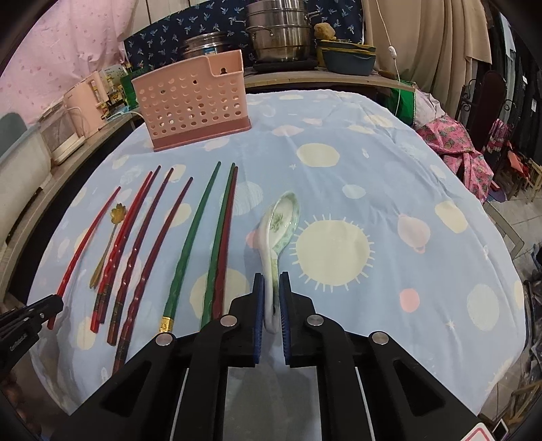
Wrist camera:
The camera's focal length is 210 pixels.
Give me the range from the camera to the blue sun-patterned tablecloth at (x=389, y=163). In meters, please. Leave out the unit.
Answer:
0.229
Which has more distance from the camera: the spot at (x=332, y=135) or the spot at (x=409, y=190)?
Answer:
spot at (x=332, y=135)
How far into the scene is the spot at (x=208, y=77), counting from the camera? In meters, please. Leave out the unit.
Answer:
0.249
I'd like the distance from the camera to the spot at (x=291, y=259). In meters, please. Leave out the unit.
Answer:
0.160
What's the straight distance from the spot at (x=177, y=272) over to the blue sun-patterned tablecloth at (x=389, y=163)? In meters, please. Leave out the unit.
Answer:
0.266
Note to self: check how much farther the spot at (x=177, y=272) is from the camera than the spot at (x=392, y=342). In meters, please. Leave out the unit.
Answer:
0.097
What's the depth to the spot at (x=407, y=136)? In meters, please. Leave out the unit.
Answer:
0.281
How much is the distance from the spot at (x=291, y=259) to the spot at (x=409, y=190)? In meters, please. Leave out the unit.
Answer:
0.157
